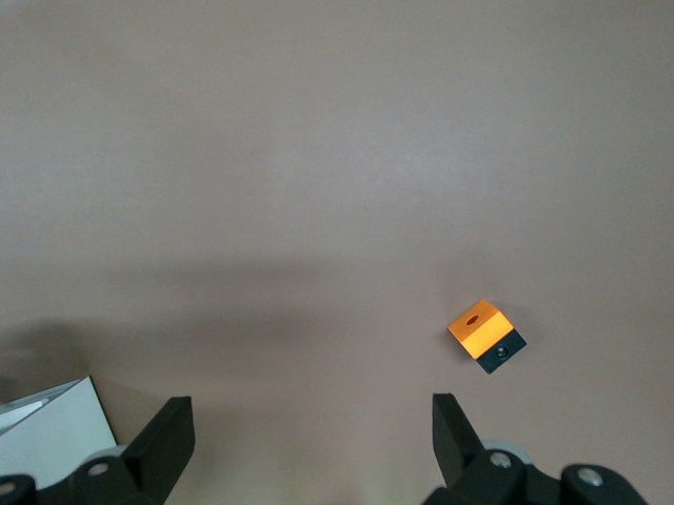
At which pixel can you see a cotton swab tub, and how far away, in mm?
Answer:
can't see any cotton swab tub
Can you estimate how far the point at x=448, y=481 is from the point at x=488, y=425, in mm? Just the number.
Answer:
610
Any orange square block in view? Write 1 for yes and 0 for no.
Answer:
1
Distance of the point at x=351, y=51 from the lens, in mm? Just the number.
Answer:
592
